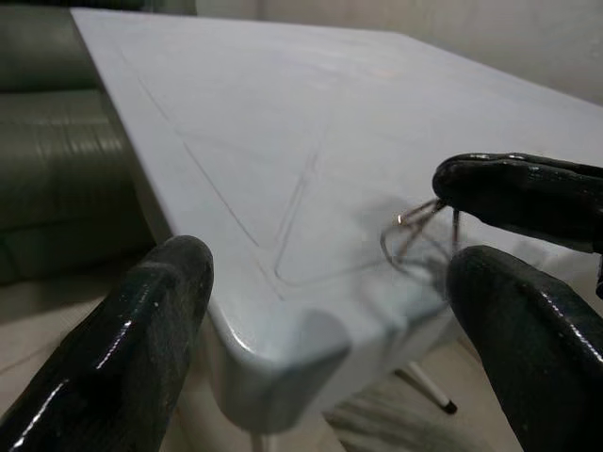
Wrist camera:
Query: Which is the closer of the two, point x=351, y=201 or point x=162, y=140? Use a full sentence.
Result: In the comparison between point x=351, y=201 and point x=162, y=140, the closer to the camera is point x=351, y=201.
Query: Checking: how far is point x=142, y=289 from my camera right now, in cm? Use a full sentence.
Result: Point x=142, y=289 has a depth from the camera of 7.0cm.
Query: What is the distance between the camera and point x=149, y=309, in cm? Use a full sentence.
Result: Seen from the camera, point x=149, y=309 lies at a depth of 6.7cm.
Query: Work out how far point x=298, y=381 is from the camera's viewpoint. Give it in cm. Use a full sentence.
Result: From where the picture was taken, point x=298, y=381 is about 14.3cm away.
